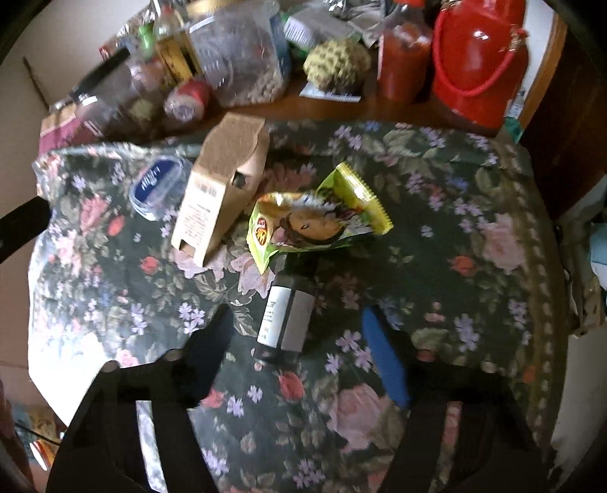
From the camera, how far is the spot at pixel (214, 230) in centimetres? The spot at pixel (214, 230) is at a depth of 16.3 cm.
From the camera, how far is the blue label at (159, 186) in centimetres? The blue label at (159, 186) is at a depth of 19.9 cm.
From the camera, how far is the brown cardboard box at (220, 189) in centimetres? The brown cardboard box at (220, 189) is at a depth of 15.3 cm.
